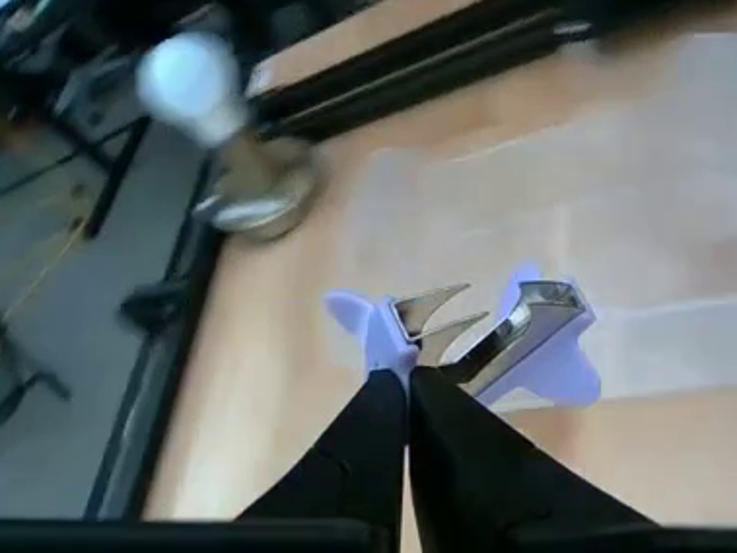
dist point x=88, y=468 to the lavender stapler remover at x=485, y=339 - 199 cm
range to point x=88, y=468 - 184 cm
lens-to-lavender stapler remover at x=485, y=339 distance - 13 cm
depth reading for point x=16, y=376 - 209 cm
